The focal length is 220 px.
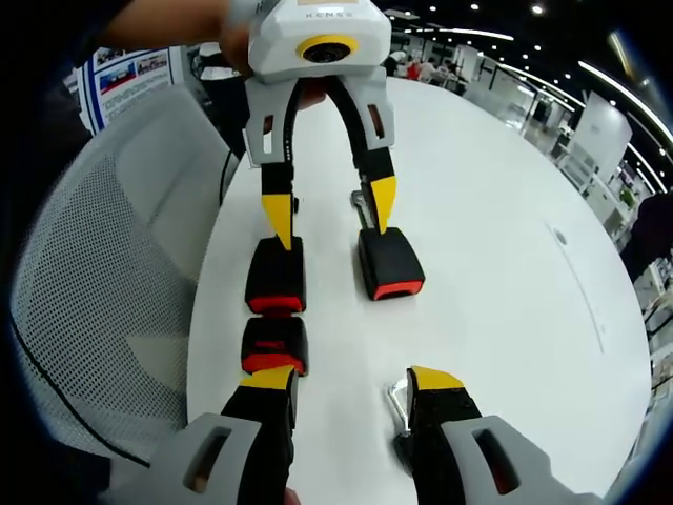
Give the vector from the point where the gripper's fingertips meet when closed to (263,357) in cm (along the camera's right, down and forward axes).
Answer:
(-6.1, 0.7, 1.7)

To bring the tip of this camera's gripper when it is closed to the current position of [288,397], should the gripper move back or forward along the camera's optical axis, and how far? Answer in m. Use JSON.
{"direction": "back", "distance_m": 0.048}

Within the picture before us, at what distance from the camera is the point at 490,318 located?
0.667 ft

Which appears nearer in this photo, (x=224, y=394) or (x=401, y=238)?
(x=224, y=394)

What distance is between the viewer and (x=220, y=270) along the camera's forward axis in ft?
0.709

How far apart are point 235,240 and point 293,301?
123mm

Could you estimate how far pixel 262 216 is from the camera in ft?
0.869

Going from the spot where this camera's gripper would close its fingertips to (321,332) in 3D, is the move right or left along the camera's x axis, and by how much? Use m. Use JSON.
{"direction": "left", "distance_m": 0.023}

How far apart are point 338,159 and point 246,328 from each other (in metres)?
0.308

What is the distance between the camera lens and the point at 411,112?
1.972 ft

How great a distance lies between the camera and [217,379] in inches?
6.03

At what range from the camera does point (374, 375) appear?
0.556ft

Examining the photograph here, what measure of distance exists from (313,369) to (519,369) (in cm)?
22.2

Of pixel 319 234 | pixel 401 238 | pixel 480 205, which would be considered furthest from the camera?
pixel 480 205

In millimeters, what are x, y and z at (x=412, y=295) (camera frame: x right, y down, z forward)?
(70, 35, 216)

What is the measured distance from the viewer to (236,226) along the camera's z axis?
25.3 cm

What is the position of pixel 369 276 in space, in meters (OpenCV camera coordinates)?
(0.023, 0.014, 0.197)

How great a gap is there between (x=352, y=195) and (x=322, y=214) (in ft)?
0.165

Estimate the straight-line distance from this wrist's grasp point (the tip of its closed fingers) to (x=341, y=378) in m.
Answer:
0.055

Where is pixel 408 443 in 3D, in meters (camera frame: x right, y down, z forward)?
(0.050, 0.141, 0.124)

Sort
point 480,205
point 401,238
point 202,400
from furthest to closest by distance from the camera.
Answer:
point 480,205
point 401,238
point 202,400

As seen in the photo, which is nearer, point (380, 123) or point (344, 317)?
point (380, 123)

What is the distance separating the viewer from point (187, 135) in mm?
239

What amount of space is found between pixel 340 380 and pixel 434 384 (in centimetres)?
10.5

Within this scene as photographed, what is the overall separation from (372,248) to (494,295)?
0.534ft

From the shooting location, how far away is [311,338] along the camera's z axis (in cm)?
18.5

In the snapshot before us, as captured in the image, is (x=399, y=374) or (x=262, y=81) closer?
(x=262, y=81)
